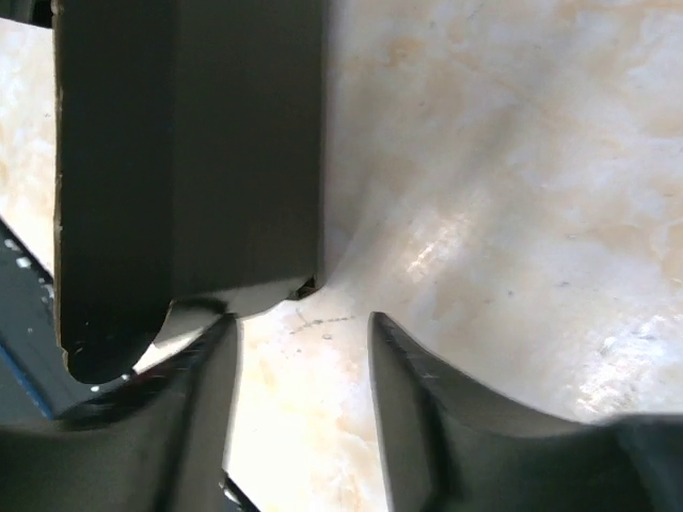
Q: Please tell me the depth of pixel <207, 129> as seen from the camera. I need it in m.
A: 0.125 m
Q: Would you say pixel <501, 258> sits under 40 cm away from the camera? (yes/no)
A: Yes
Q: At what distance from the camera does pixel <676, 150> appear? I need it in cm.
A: 15.6 cm
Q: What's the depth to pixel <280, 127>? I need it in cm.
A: 15.9 cm
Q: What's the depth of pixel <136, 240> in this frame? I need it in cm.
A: 10.7 cm
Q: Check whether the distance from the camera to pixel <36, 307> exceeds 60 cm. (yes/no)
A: No
